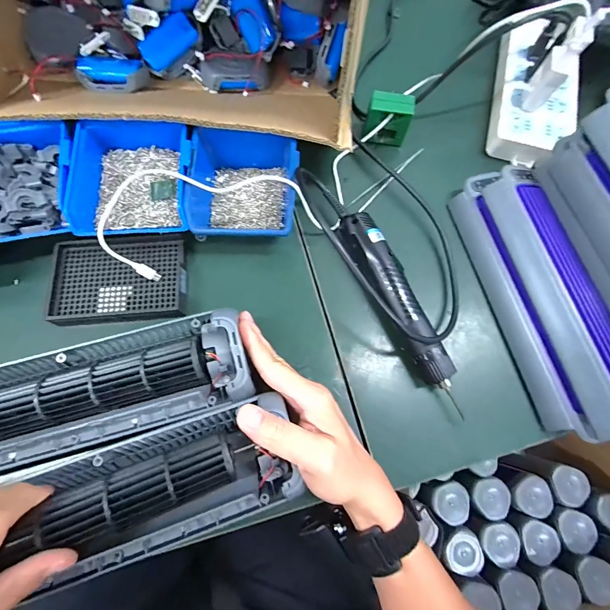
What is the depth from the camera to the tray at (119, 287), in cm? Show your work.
Edges: (51, 283), (186, 276)
True size across the line of sight ≈ 14.8 cm
Apparent size = √((186 - 51)² + (283 - 276)²) = 135 px
Focal length ≈ 320 px
Distance = focal length × true size / apparent size = 320 × 14.8 / 135 = 35.1 cm
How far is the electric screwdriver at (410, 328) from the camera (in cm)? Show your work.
Edges: (345, 215), (463, 418)
True size across the line of sight ≈ 25.1 cm
Apparent size = √((463 - 345)² + (418 - 215)²) = 235 px
Distance = focal length × true size / apparent size = 320 × 25.1 / 235 = 34.2 cm
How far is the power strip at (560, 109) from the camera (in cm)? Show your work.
Edges: (545, 20), (525, 166)
True size across the line of sight ≈ 19.9 cm
Apparent size = √((545 - 525)² + (166 - 20)²) = 147 px
Distance = focal length × true size / apparent size = 320 × 19.9 / 147 = 43.3 cm
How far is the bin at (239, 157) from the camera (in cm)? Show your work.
Edges: (182, 195), (295, 194)
True size across the line of sight ≈ 12.9 cm
Apparent size = √((295 - 182)² + (195 - 194)²) = 113 px
Distance = focal length × true size / apparent size = 320 × 12.9 / 113 = 36.5 cm
